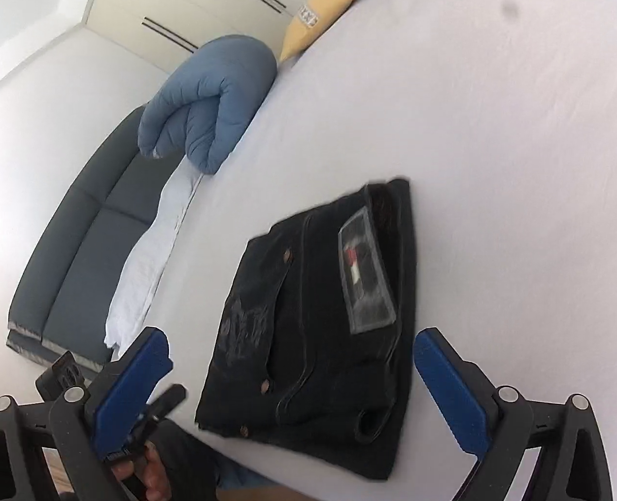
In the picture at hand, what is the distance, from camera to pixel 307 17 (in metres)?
0.844

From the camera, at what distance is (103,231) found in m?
1.541

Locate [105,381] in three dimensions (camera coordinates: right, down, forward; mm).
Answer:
(-57, 37, 65)

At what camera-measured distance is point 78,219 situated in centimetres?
146.0

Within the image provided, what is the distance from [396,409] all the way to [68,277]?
1.859 meters

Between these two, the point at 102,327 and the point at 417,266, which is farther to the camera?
the point at 102,327

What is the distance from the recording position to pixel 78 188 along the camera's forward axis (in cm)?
149.7

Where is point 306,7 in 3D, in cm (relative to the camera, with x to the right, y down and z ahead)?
(0.6, -88.7, 83.1)

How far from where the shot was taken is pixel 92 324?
4.365ft

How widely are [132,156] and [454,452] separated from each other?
7.343 feet

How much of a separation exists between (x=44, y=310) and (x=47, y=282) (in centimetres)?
16.8

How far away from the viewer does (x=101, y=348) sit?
1.313m

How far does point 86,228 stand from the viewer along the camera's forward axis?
1478mm

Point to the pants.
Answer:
(314, 344)

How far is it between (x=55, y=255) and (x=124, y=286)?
64.7 centimetres

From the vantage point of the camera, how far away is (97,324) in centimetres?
135.1

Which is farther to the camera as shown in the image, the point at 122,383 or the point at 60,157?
the point at 60,157

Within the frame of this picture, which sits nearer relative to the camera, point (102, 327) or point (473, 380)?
point (473, 380)
